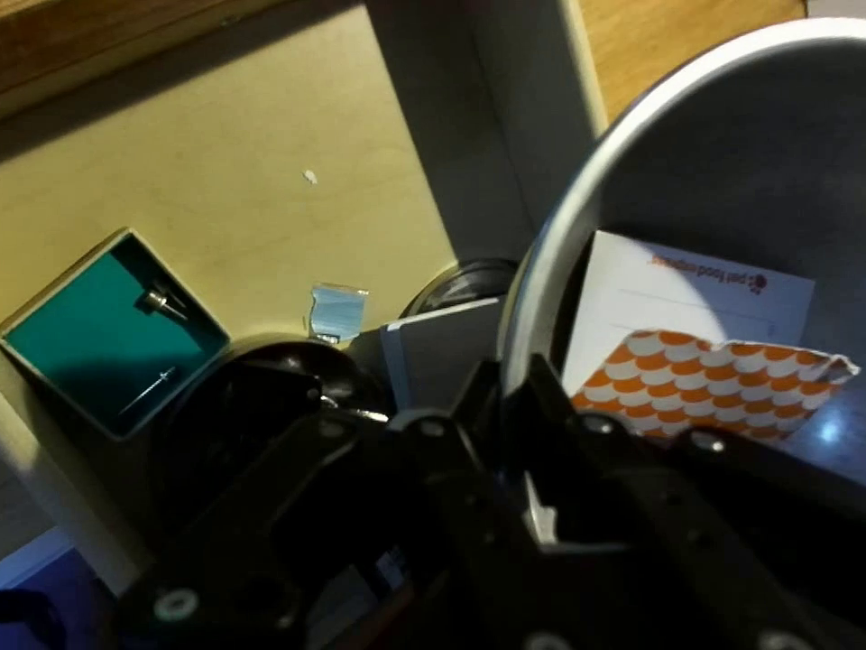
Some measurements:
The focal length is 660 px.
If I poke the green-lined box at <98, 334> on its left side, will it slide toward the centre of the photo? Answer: yes
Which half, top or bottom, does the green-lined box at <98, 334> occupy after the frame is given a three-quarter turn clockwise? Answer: bottom
